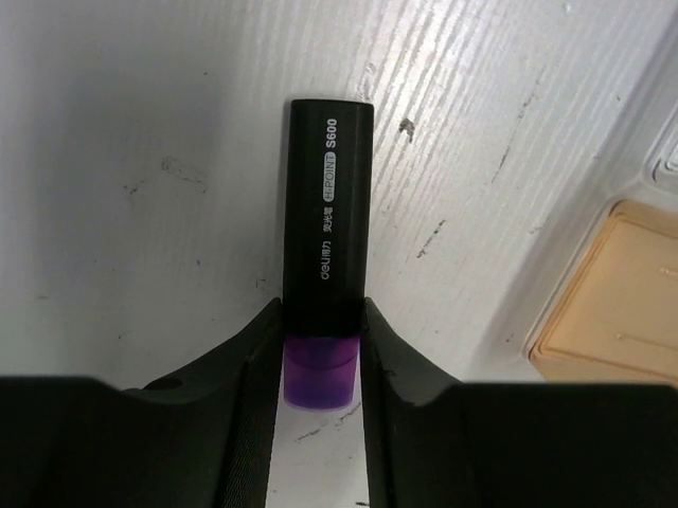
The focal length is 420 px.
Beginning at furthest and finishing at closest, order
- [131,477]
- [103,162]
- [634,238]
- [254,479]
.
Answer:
[634,238] > [103,162] > [254,479] > [131,477]

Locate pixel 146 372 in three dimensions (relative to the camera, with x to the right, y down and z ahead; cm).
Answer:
(-7.3, 4.2, 15.6)

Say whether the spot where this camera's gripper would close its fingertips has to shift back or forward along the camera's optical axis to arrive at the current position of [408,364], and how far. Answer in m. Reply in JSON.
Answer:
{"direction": "back", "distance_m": 0.062}

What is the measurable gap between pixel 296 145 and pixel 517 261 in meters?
0.092

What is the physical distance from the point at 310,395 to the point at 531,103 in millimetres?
120

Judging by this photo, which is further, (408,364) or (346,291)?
(346,291)

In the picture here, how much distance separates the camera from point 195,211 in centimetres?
13.4

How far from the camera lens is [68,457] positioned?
0.033 m

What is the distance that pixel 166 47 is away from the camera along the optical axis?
11.4 cm

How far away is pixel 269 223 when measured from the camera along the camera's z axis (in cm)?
13.8

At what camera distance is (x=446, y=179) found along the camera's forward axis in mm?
138

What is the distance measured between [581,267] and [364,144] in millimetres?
99

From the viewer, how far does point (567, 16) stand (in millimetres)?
122

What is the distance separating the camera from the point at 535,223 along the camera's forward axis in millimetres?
149

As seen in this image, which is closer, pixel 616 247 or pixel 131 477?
pixel 131 477

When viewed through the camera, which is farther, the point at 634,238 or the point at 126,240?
the point at 634,238

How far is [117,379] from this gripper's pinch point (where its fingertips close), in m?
0.083

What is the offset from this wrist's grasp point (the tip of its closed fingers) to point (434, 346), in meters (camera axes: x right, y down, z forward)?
(0.044, 0.018, 0.016)

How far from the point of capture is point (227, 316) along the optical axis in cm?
15.0

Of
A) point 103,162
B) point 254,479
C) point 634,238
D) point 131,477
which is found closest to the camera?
point 131,477

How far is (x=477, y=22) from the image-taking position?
120 millimetres

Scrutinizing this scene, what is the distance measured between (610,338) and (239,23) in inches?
7.21

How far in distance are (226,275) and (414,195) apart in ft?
0.230

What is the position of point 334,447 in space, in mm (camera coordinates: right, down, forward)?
(-2, 82, 182)

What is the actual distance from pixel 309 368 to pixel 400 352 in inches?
2.10

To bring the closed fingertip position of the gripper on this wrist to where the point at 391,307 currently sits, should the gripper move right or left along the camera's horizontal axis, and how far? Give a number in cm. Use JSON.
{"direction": "right", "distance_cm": 2.6}

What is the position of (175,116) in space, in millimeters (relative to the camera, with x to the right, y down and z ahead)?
(-48, -42, 122)
